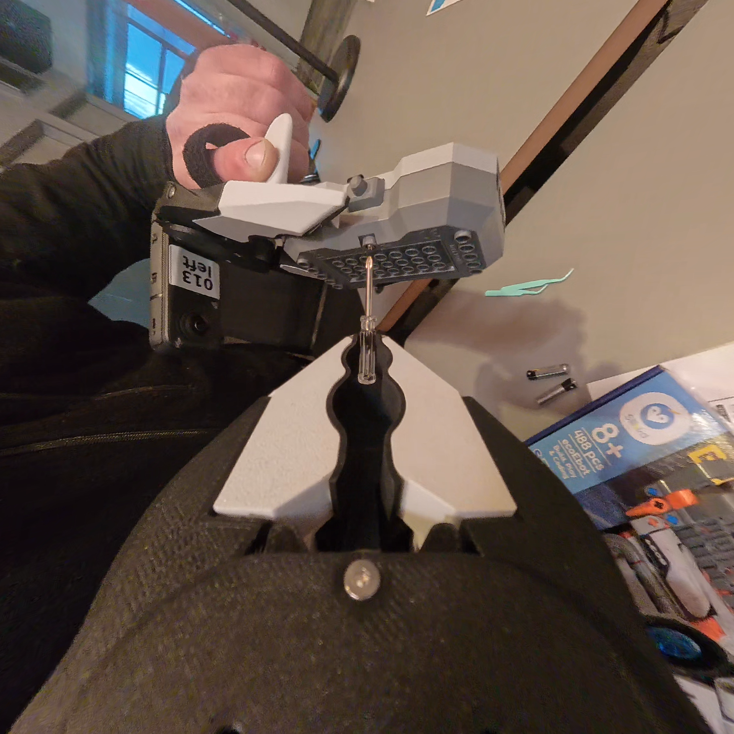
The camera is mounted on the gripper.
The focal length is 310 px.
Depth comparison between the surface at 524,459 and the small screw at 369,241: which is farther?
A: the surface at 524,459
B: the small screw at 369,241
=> B
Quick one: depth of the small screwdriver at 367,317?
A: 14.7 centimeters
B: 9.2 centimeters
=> A
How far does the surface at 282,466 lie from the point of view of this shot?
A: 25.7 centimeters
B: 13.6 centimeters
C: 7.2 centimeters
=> C
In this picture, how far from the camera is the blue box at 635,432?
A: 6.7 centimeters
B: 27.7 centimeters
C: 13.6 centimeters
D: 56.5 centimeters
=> B
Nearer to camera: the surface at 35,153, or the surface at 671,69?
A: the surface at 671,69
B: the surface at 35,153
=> A
